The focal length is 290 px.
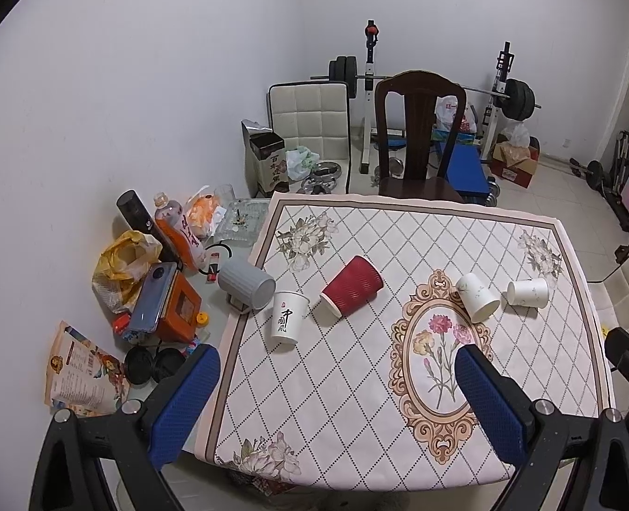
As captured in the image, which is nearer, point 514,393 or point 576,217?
point 514,393

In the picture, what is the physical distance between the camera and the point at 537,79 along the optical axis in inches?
60.71

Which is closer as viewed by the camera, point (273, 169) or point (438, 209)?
point (438, 209)

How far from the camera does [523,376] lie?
17.09 inches

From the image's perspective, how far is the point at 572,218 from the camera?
1.621 metres

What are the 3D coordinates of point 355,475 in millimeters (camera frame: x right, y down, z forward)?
(63, 377, 381)

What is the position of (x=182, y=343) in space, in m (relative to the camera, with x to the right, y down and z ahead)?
(-0.299, 0.193, 0.572)

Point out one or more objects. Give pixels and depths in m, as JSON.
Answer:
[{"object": "grey mug", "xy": [246, 283], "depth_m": 0.567}, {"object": "red cup", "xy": [351, 286], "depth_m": 0.548}]

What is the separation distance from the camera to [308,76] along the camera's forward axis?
2039 millimetres

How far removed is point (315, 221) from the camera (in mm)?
763

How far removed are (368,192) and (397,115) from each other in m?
0.913

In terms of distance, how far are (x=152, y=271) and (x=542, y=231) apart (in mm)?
1045

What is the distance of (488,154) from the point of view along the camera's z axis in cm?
197.3

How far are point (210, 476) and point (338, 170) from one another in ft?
4.520

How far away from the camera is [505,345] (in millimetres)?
486

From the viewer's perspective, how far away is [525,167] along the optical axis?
175.4 cm

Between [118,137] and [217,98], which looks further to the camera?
[217,98]

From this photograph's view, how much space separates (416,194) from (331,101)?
62.6 cm
